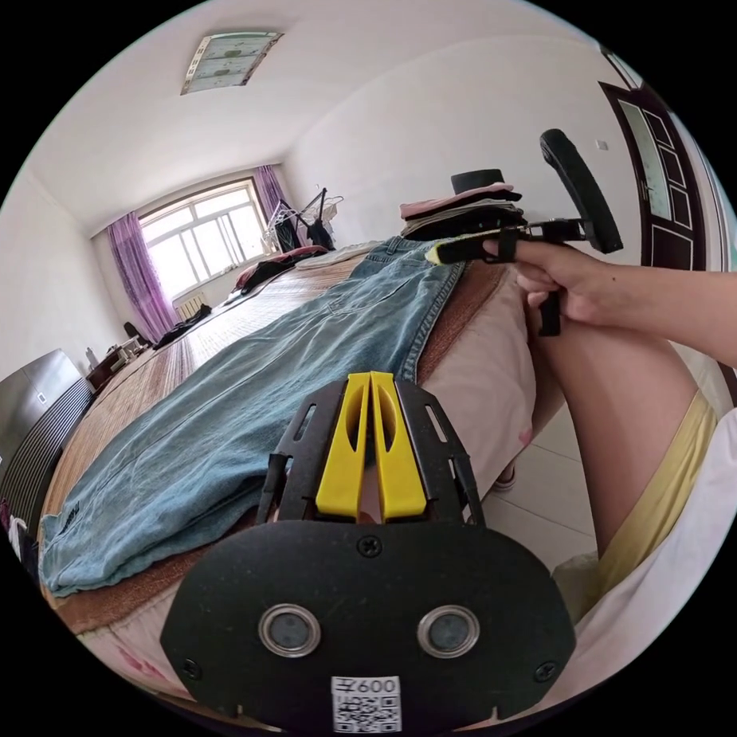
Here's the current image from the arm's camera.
How long would a straight line from pixel x=456, y=202 to pixel x=242, y=217 be? In cm, please.
Answer:
566
Work out which of pixel x=180, y=307 and pixel x=440, y=213 is closer to the camera.
Answer:
pixel x=440, y=213
Which is closer to where the photo was taken from, pixel x=456, y=202 or pixel x=242, y=217?
Answer:
pixel x=456, y=202
